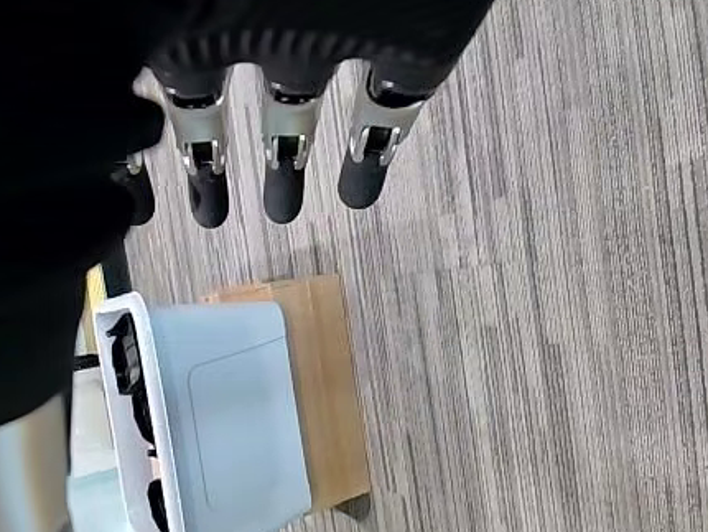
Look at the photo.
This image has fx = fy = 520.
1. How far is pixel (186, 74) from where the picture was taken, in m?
0.102 m
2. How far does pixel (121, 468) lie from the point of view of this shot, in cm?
90.0 cm
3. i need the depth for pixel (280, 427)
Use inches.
32.9 in
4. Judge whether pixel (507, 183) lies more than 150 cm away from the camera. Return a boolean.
false
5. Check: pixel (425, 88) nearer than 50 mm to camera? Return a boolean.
false
